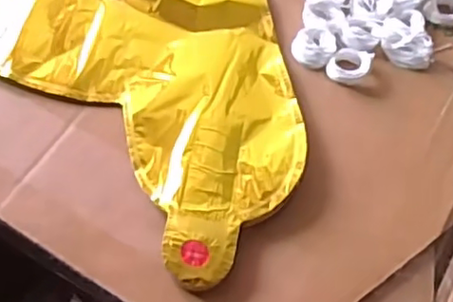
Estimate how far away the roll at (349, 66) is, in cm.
41.7
